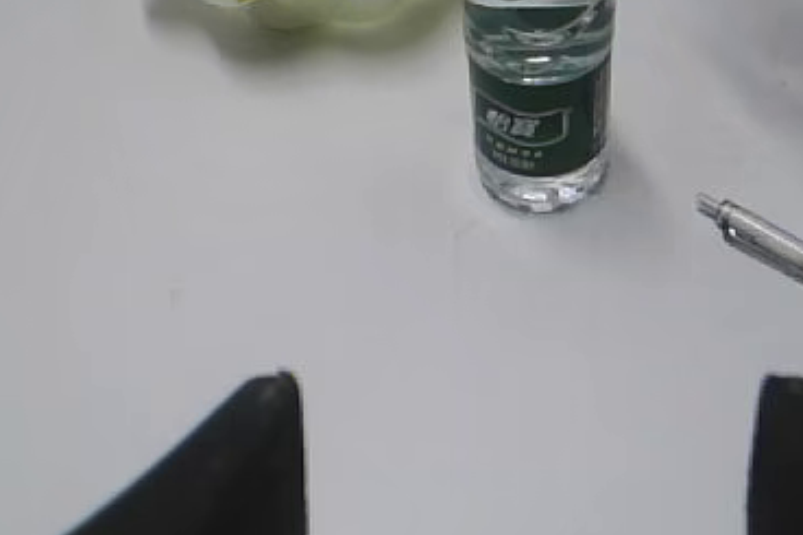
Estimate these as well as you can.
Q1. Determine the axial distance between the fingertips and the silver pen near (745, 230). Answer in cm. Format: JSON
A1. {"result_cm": 30}

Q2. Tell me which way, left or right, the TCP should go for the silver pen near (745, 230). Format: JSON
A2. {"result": "right"}

